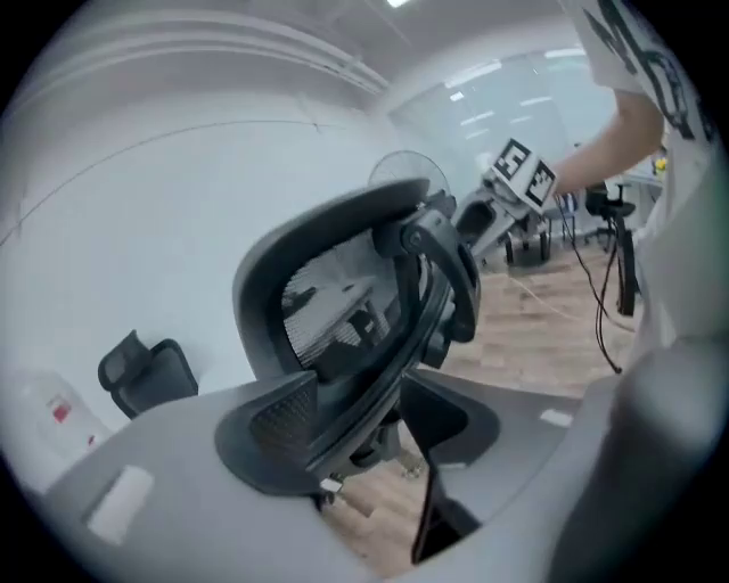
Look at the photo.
Give me the depth of pixel (505, 198). In cm, please.
Answer: 20.0
Give me the depth of pixel (419, 134). In cm, please.
Answer: 192.4
Give me the depth of pixel (215, 196). In cm, please.
Answer: 76.0
Give me the depth of pixel (275, 157). In cm, please.
Answer: 103.3
Give me the depth of pixel (262, 195). In cm, please.
Answer: 97.7
Give me the depth of pixel (319, 137). In cm, please.
Answer: 135.4
the depth at pixel (329, 144) in cm?
Answer: 144.0
Judging from the image, how far is pixel (275, 157) from pixel (262, 195) in cm?
Answer: 36.9
